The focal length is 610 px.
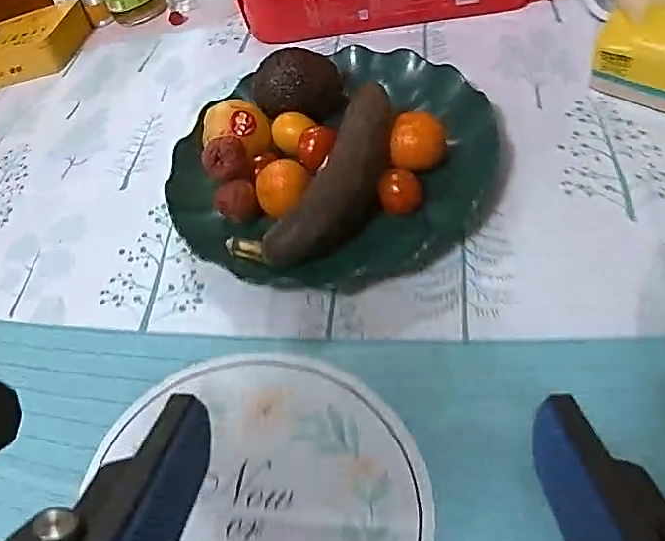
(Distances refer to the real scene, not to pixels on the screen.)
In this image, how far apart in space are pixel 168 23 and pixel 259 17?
0.569 ft

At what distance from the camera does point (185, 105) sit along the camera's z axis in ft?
1.752

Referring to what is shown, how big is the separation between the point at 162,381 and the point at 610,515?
1.042 feet

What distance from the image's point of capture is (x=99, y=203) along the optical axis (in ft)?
1.558

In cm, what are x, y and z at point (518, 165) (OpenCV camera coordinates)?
(13.2, -7.5, 40.9)

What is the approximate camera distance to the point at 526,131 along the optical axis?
0.426m

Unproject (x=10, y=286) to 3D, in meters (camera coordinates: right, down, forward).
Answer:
(-0.262, 0.015, 0.440)

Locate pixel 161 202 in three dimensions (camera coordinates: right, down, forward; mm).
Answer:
(-135, -52, 459)

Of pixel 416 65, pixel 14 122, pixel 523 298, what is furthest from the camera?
pixel 14 122

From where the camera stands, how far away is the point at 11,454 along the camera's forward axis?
347 mm

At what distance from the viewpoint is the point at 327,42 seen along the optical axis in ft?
1.808

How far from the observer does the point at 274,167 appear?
39.3 centimetres

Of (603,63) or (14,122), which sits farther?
(14,122)

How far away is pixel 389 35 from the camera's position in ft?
1.770

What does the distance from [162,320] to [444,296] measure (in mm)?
185

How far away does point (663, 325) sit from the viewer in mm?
312

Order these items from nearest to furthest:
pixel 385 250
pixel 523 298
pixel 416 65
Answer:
pixel 523 298 → pixel 385 250 → pixel 416 65

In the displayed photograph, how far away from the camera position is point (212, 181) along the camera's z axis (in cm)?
44.1

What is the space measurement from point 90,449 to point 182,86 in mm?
360

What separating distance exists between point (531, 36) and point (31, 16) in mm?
618

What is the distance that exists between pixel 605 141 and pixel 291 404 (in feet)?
0.956

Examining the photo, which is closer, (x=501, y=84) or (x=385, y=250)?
(x=385, y=250)

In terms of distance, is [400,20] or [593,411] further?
[400,20]
